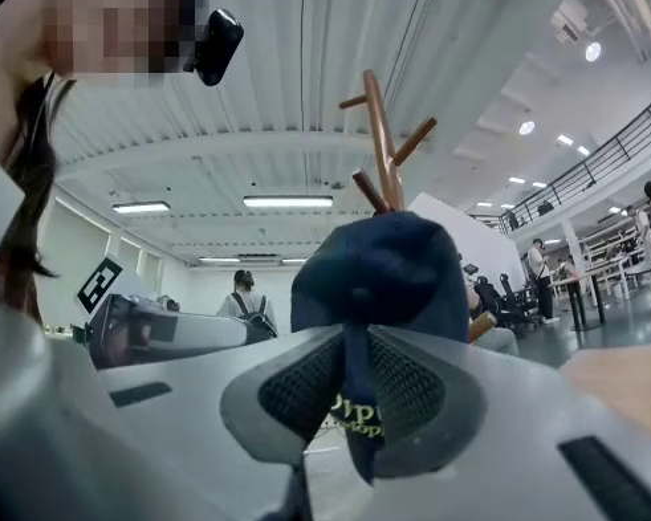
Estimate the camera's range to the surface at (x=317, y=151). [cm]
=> Estimated at 219.7 centimeters.
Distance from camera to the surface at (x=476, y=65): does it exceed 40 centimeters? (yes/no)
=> yes
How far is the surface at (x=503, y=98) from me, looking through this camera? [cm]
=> Approximately 283.6 centimeters.
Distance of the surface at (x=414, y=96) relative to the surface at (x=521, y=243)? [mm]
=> approx 6609 millimeters
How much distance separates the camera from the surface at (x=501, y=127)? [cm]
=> About 356.2 centimeters from the camera.
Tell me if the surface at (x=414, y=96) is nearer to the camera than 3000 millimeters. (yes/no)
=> yes
